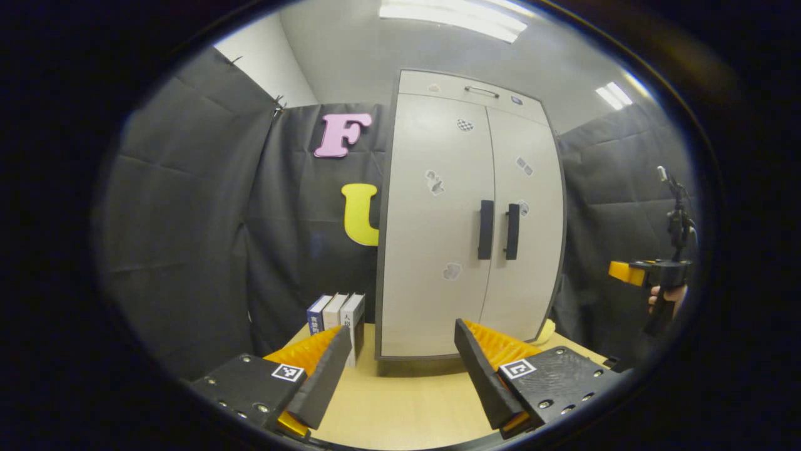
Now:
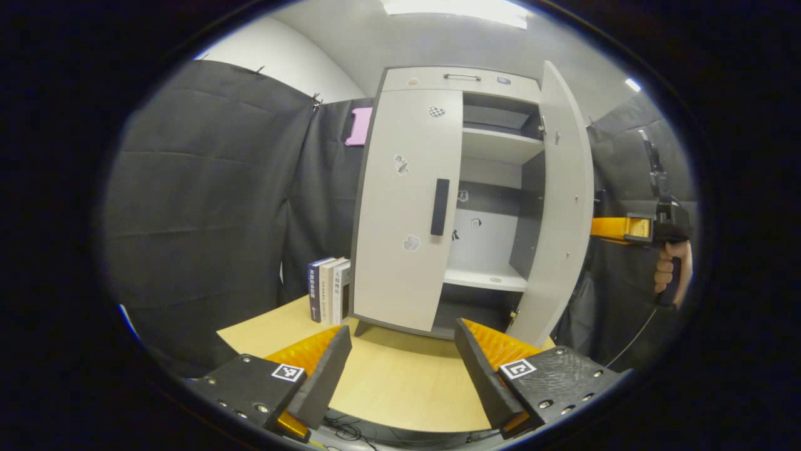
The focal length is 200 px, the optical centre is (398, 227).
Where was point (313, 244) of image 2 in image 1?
[282, 277]
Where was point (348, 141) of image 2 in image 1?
[318, 152]
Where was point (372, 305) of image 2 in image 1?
[400, 344]
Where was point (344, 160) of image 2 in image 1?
[313, 174]
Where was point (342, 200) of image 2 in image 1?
[314, 222]
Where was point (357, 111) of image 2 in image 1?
[329, 118]
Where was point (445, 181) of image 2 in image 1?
[490, 203]
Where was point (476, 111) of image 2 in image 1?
hidden
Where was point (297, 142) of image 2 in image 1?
[256, 151]
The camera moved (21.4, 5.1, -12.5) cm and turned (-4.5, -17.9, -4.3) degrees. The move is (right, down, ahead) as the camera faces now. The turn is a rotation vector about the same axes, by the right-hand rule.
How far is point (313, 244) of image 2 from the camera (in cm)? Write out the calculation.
Same point in image 1: (282, 277)
Lens distortion: too large to triangulate
Estimated depth ~ 113.2 cm
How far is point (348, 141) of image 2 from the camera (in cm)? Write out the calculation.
Same point in image 1: (318, 152)
Lens distortion: too large to triangulate
Estimated depth ~ 107.8 cm
